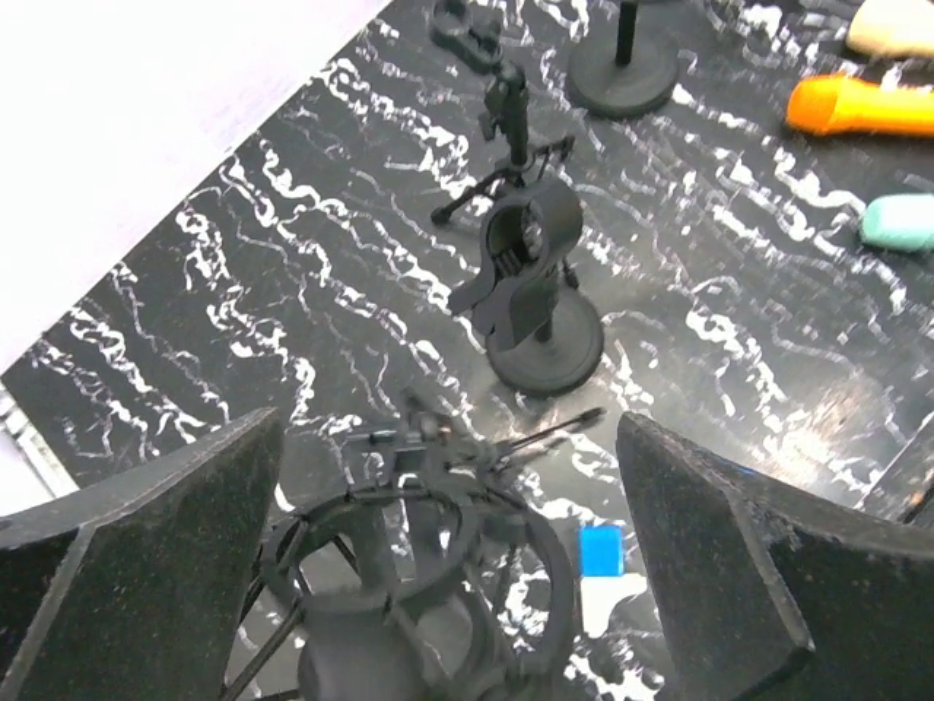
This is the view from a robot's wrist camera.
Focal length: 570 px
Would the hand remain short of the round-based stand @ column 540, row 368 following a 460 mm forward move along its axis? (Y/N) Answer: N
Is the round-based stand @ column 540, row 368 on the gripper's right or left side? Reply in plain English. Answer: For alignment with the round-based stand @ column 540, row 368, the direction of travel is right.
